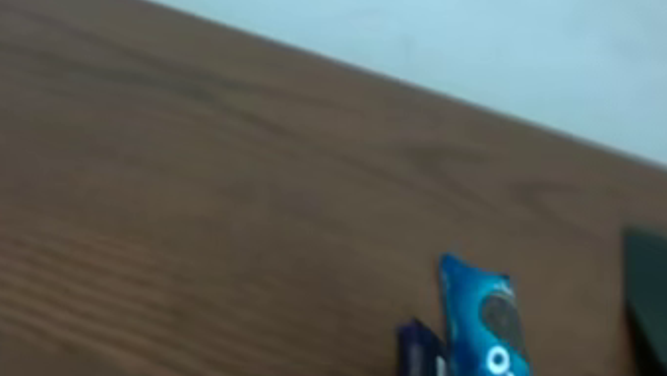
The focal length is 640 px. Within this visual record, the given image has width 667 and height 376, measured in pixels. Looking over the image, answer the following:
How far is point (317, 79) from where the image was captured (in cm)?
58.0

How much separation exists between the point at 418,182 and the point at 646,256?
0.188 metres

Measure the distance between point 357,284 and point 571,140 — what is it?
0.278m

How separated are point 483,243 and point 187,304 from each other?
203 mm

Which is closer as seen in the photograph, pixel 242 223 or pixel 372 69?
pixel 242 223

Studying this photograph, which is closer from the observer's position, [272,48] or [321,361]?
[321,361]

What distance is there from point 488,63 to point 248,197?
0.264 metres

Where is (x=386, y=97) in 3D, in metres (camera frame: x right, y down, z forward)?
(0.049, -0.080, 0.575)

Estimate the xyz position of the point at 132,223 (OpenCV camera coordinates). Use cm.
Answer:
(-12.2, 2.3, 42.8)

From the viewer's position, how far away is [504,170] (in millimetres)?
520

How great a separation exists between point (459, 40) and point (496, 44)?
0.034 meters

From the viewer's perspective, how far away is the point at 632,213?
0.501 meters

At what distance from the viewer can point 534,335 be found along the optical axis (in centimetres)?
39.6

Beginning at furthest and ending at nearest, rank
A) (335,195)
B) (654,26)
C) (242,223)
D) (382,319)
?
1. (654,26)
2. (335,195)
3. (242,223)
4. (382,319)

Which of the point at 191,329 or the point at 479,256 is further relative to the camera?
the point at 479,256

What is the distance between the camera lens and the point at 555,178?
520 mm

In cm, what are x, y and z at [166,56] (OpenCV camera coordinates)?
(-13.4, -10.9, 57.0)

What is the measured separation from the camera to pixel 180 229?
42.9cm

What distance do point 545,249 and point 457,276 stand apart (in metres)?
0.113

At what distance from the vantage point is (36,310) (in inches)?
14.70

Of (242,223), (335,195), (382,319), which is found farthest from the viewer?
(335,195)

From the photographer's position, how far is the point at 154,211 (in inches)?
17.24

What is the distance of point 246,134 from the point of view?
0.507 m
